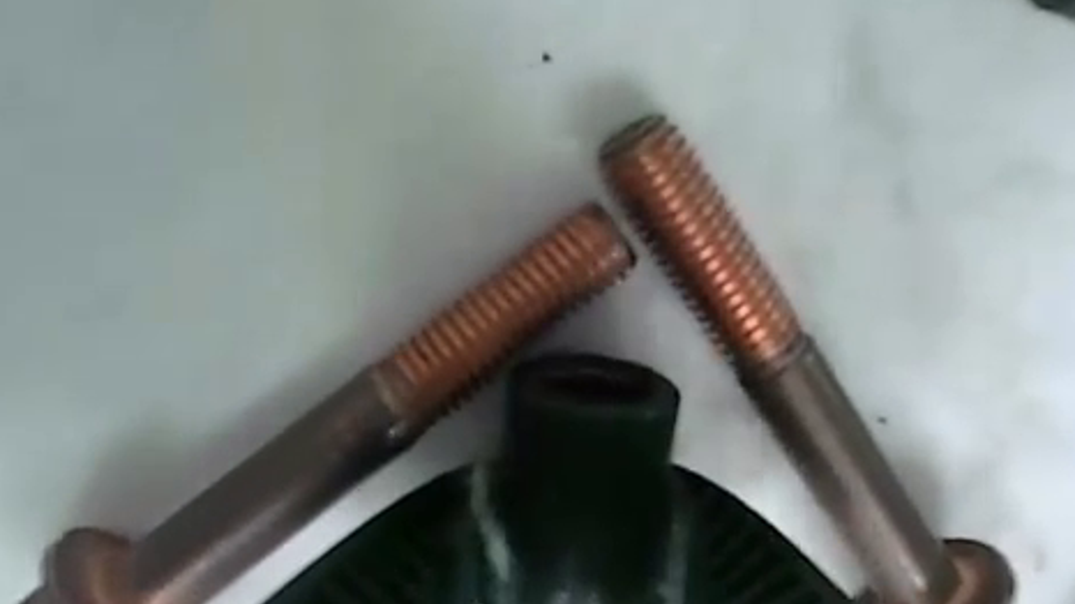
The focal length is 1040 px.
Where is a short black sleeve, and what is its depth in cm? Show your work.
Location: (580, 441)
Edges: (477, 531), (682, 524)
Span in the image = √((682 - 477)² + (531 - 524)²) = 205 px
True span ≈ 2.4 cm
Distance from the camera = focal length × true span / span in the image = 1040 × 2.4 / 205 = 12.2 cm
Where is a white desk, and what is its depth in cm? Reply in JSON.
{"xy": [188, 47], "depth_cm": 12.4}
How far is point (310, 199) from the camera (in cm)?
13.2
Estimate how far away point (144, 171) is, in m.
0.128
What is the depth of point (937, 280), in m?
0.149
